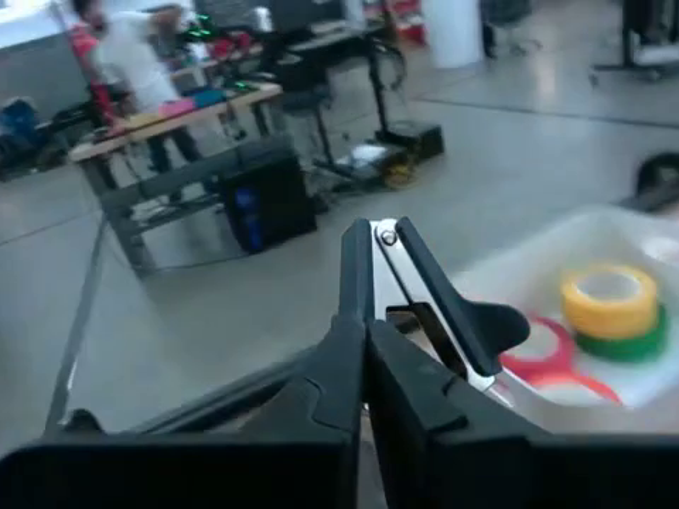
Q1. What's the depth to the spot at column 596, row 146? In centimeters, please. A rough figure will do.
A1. 292 cm

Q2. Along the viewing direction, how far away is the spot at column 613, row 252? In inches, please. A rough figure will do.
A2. 18 in

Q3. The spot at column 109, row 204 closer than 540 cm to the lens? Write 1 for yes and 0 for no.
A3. 1

